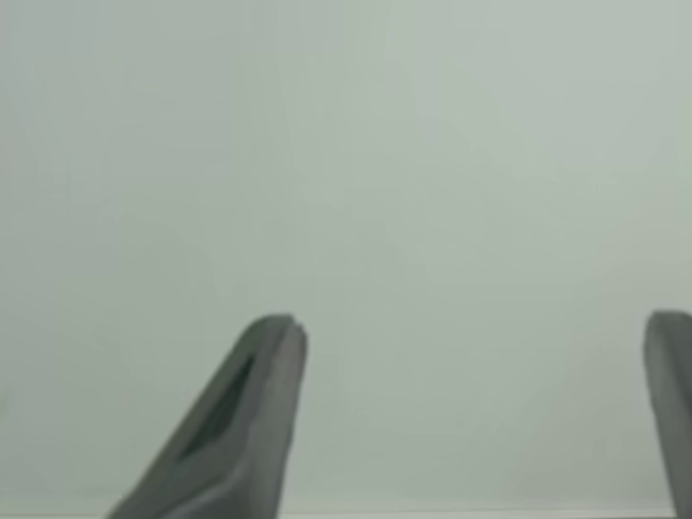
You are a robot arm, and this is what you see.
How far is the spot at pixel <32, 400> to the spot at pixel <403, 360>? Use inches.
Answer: Approximately 12.3 inches
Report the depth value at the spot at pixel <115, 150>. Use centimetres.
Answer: Approximately 65.3 centimetres
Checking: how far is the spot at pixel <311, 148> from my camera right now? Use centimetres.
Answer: Approximately 67.2 centimetres
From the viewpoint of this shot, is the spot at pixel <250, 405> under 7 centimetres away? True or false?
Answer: False
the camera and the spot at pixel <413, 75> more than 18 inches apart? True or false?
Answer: True
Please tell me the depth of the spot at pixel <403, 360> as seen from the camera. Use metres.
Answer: Approximately 0.770 metres
